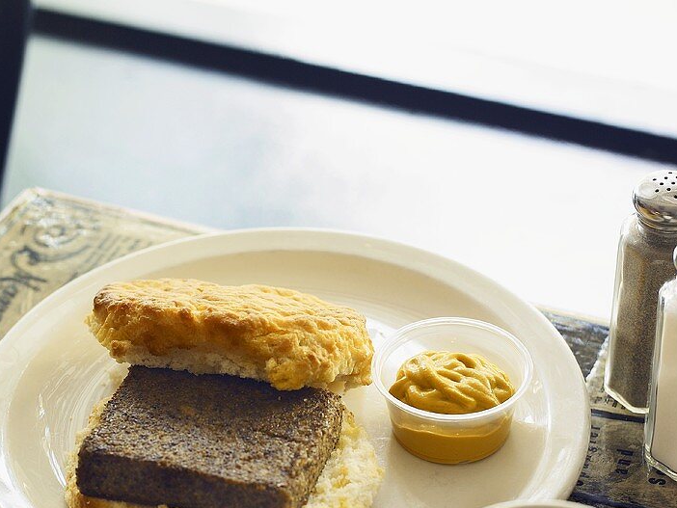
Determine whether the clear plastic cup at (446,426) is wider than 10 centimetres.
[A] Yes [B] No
[B]

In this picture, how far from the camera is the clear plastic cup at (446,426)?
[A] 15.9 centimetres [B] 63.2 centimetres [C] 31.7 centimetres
[B]

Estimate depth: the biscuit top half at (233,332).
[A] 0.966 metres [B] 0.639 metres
[B]

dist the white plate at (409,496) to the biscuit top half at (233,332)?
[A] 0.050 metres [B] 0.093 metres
[B]

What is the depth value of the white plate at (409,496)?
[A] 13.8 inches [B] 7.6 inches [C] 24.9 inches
[C]

